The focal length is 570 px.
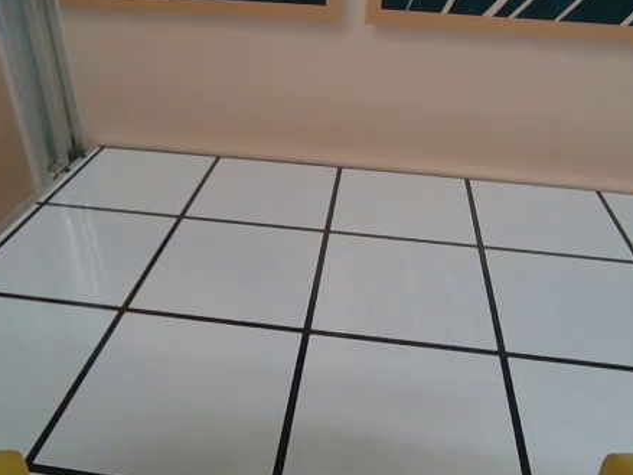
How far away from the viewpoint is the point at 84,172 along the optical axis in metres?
0.44

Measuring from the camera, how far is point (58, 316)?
29.5 centimetres

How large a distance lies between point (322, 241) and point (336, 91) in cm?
16.0

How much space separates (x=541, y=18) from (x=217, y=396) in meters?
0.36

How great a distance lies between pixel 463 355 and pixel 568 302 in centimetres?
8.4

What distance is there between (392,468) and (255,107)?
34.0 centimetres

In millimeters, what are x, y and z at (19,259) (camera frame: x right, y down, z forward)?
(-179, 13, 338)

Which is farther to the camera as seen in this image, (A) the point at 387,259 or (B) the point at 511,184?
(B) the point at 511,184

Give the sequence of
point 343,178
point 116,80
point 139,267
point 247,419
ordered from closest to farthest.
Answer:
1. point 247,419
2. point 139,267
3. point 343,178
4. point 116,80

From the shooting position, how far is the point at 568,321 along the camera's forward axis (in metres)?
0.31

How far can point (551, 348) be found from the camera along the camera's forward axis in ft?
0.95

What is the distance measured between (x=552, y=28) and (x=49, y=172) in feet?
1.37

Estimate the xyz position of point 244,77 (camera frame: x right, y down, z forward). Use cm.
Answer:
(-5.9, -13.1, 47.5)

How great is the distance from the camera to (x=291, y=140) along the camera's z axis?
496 millimetres

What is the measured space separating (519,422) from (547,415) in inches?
0.56

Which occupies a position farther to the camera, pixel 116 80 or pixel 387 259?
pixel 116 80

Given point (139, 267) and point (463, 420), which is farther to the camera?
point (139, 267)

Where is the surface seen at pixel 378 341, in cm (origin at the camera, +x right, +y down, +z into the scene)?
(3.2, 5.3, 29.0)

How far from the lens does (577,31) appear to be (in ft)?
1.41

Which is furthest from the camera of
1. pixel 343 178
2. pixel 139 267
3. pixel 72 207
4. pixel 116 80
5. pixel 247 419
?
pixel 116 80

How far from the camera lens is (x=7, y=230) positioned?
14.35 inches

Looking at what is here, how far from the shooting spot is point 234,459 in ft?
0.74

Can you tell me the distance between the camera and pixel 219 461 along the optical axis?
22.5 centimetres
